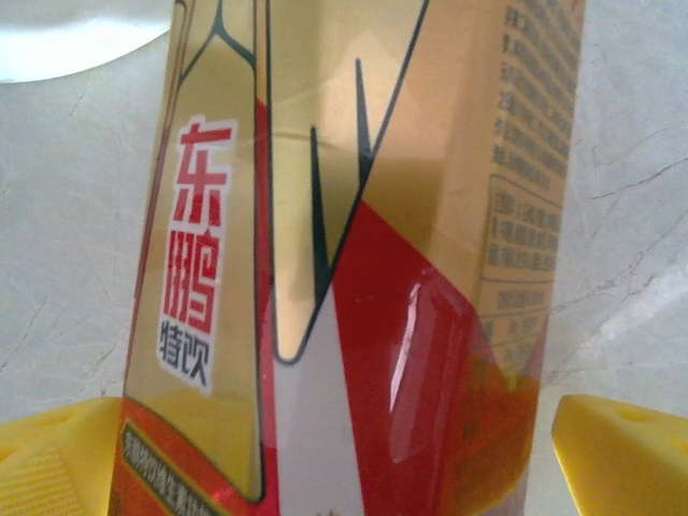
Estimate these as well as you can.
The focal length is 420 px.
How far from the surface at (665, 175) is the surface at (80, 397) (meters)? They're about 0.176m apart.
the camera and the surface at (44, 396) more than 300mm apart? nope
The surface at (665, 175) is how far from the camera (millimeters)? Roughly 102mm.
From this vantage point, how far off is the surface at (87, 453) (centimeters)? Roughly 7.9cm.
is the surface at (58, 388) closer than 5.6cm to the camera nope
